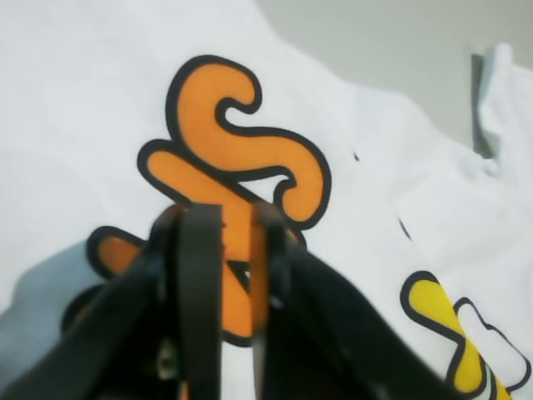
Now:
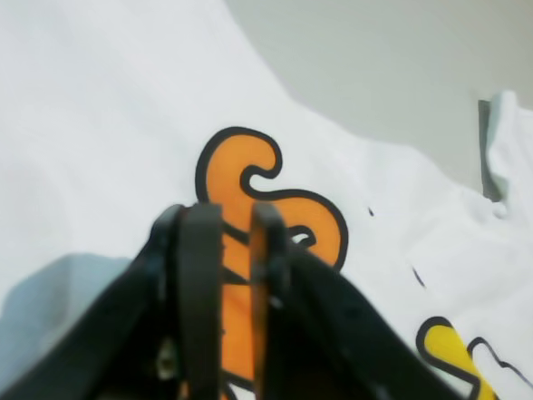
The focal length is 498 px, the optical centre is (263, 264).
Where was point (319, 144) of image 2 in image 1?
[304, 84]
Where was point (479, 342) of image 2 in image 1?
[466, 302]
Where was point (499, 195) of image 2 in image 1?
[490, 152]
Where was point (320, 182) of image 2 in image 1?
[303, 122]
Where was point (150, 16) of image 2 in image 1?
out of view
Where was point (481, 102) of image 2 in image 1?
[475, 57]
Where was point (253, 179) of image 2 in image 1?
[229, 112]
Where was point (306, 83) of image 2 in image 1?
[290, 18]
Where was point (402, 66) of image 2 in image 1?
[393, 10]
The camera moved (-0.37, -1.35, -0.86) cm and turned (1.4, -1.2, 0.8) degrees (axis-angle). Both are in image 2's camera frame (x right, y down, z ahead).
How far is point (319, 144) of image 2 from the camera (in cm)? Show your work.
In image 1: (304, 84)
Lens distortion: small
Without the rotation = (304, 84) rotated by (-1.4, 1.2, -0.8) degrees = (312, 97)
Shift in y = 97 - 144 = -47 px
Pixels from centre = 97 - 264 = -167 px
Depth = (focal length × move down - pixels from centre × move ahead) / shift = (498 × (-1.35) - (-167) × (-0.86)) / (-47) = (-672.3 - 143.62) / (-47) = -815.92 / (-47) = 17.4 cm
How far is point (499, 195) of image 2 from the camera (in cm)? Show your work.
In image 1: (490, 152)
Lens distortion: small
Without the rotation = (490, 152) rotated by (-1.4, 1.2, -0.8) degrees = (500, 160)
Shift in y = 160 - 195 = -35 px
Pixels from centre = 160 - 264 = -104 px
Depth = (focal length × move down - pixels from centre × move ahead) / shift = (498 × (-1.35) - (-104) × (-0.86)) / (-35) = (-672.3 - 89.44) / (-35) = -761.74 / (-35) = 21.8 cm
